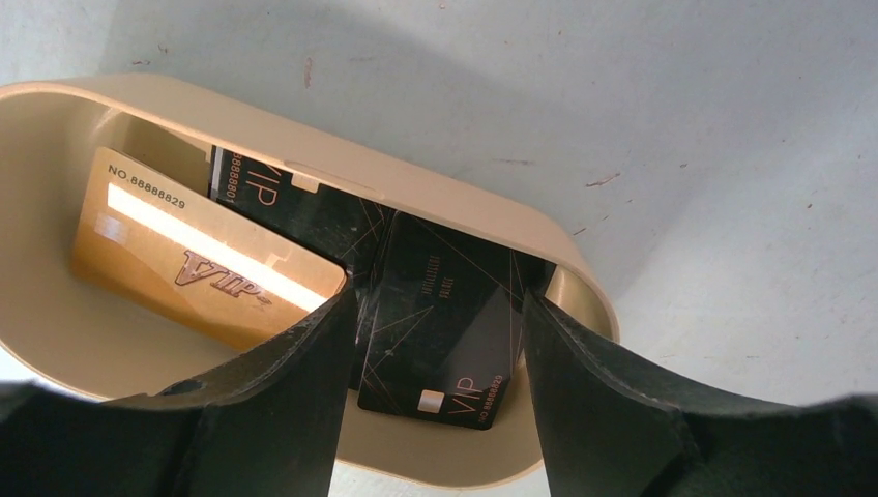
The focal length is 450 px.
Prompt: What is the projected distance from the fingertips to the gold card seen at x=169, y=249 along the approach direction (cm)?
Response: Approx. 1.4 cm.

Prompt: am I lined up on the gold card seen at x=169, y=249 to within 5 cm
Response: No

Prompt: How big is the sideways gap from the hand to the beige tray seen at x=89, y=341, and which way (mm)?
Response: Estimate: 119 mm to the left.

